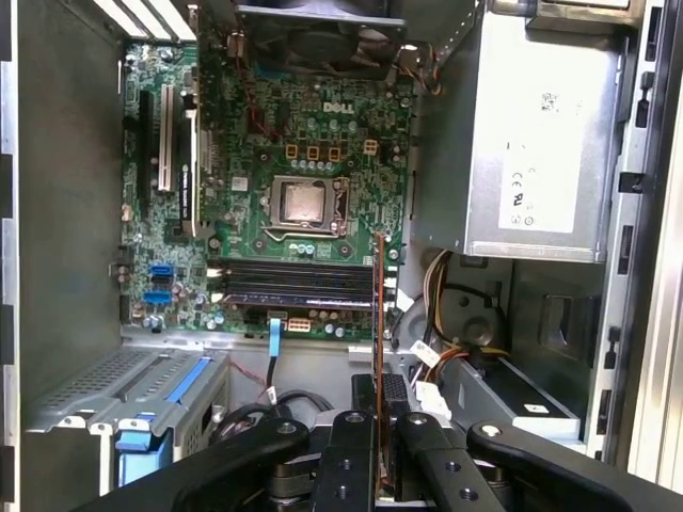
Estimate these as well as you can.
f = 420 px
Comparing the point at (x=594, y=461) with the motherboard located at (x=311, y=140), the nearer to the camera is the point at (x=594, y=461).
The camera sees the point at (x=538, y=286) at a depth of 331 millimeters.
The distance between the lens and the point at (x=211, y=380) is 330 millimeters.
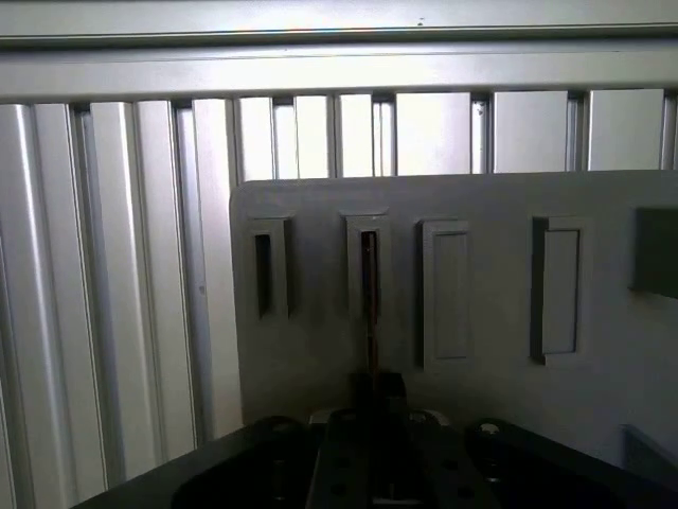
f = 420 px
The camera sees the grey tray located at (x=477, y=203) at a depth of 160 millimeters.
The distance between the lens and the point at (x=301, y=415) is 169 millimeters.
